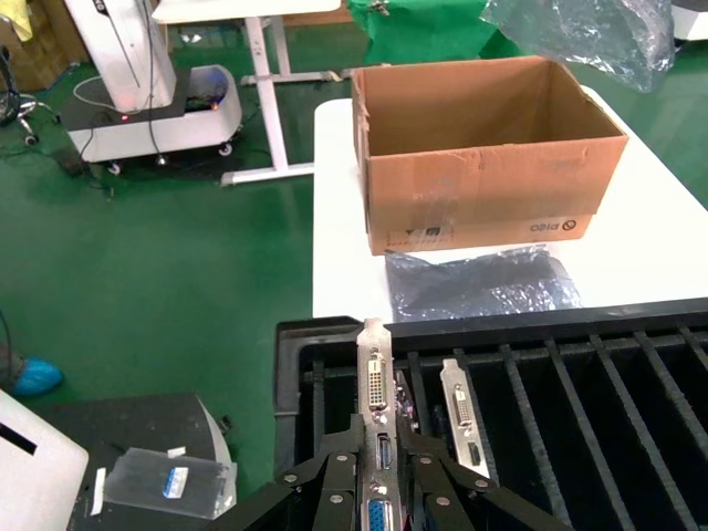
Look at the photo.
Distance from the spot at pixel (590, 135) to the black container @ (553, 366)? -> 15.1 in
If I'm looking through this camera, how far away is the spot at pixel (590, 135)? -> 23.2 in
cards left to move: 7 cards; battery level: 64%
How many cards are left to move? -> There are 7 cards left to move.
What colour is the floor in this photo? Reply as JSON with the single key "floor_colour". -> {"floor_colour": "green"}
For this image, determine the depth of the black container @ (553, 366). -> 14.1 in
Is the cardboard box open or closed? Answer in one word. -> Open
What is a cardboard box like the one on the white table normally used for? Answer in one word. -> Packing
